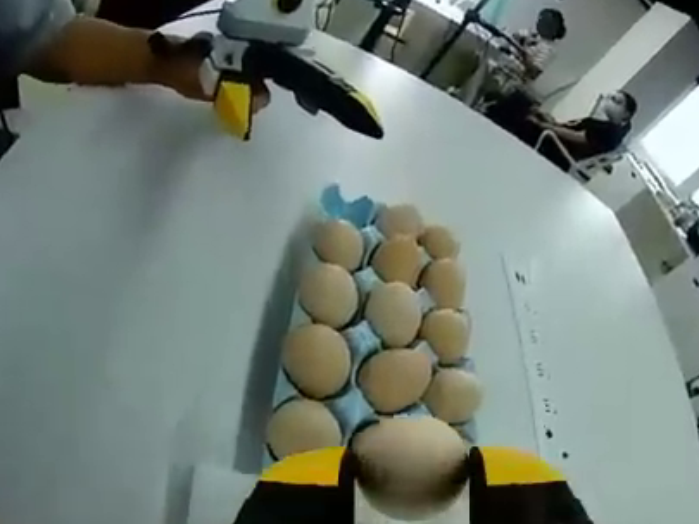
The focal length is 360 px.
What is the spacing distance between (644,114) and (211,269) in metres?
4.691

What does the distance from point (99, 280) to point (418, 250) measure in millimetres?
246

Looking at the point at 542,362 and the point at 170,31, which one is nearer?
the point at 542,362

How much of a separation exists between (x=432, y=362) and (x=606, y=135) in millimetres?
2185

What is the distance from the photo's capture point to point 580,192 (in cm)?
80.8

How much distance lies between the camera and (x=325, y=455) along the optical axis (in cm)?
9.8

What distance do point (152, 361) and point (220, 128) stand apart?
25.2 centimetres

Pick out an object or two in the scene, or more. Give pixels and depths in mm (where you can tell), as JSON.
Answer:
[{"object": "white strip", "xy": [532, 343], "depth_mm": 366}, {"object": "white table", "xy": [81, 302]}, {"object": "blue egg tray", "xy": [344, 209]}]

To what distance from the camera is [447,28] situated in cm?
173.0

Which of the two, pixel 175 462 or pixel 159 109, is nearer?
pixel 175 462

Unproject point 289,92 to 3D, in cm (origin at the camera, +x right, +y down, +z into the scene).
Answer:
(-8.8, -22.7, 44.9)

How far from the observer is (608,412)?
355 mm

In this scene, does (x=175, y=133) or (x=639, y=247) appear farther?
(x=639, y=247)

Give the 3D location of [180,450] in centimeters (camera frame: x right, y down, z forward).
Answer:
(-10.6, 10.9, 18.0)

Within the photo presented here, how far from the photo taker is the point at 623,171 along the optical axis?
2503 mm

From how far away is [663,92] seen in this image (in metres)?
2.626

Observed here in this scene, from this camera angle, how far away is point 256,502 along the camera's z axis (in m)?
0.074

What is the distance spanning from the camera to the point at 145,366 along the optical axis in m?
0.200
